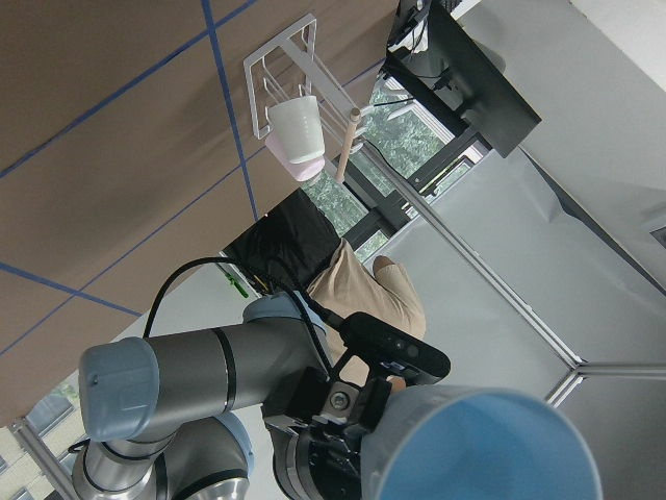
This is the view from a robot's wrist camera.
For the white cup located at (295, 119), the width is 0.06 m.
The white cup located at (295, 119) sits 0.69 m from the camera.
